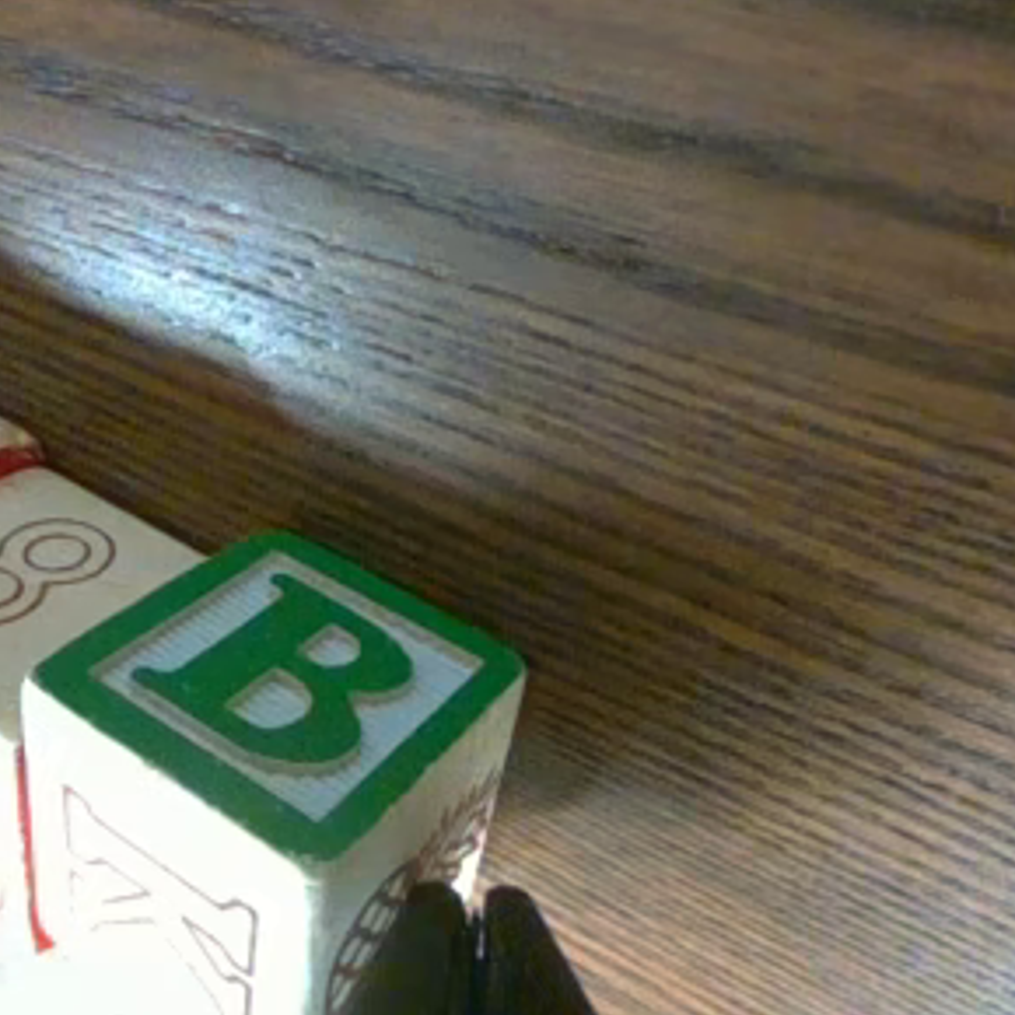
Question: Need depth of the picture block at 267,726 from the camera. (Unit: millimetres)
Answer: 85 millimetres, roughly.

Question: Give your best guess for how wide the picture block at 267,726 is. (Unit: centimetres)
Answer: Around 3.2 centimetres across.

